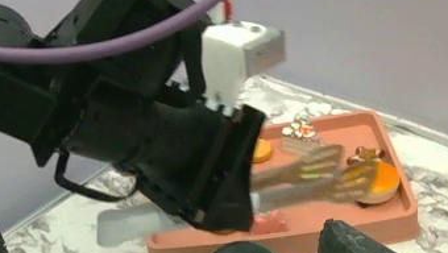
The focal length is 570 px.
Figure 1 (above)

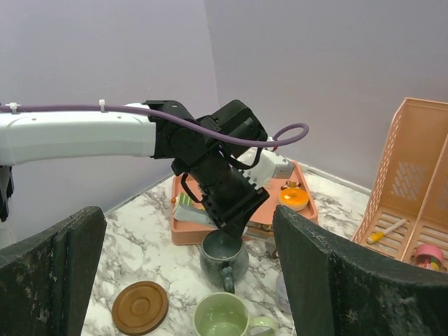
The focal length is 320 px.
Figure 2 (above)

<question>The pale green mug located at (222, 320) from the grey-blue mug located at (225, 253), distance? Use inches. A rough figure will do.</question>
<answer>roughly 5 inches</answer>
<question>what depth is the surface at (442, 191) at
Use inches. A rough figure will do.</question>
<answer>roughly 25 inches</answer>
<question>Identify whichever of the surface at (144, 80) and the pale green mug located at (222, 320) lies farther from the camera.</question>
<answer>the surface at (144, 80)</answer>
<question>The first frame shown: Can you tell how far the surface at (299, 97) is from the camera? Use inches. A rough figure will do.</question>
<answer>roughly 39 inches</answer>
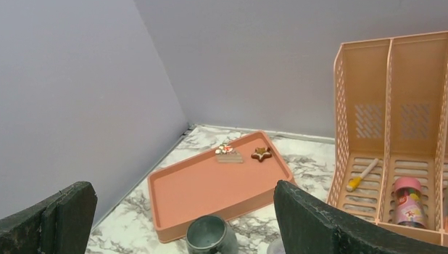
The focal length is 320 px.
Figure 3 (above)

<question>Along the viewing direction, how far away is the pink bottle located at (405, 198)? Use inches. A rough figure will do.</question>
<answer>roughly 23 inches</answer>
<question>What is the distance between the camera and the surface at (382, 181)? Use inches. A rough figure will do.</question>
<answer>roughly 22 inches</answer>
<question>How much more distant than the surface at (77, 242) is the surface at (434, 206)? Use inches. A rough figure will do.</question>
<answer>roughly 18 inches</answer>
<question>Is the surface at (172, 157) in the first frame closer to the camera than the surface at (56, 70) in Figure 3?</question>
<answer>yep</answer>
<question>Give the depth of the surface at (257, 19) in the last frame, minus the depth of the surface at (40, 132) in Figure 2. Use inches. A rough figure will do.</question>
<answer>16 inches</answer>
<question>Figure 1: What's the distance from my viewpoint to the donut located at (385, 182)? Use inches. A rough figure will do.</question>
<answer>roughly 29 inches</answer>
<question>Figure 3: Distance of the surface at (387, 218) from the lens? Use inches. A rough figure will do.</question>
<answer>roughly 23 inches</answer>
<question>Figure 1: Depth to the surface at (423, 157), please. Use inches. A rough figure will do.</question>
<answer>roughly 32 inches</answer>
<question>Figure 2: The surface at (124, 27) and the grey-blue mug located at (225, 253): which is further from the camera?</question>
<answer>the surface at (124, 27)</answer>
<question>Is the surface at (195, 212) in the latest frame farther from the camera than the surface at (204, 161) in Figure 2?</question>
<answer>yep</answer>
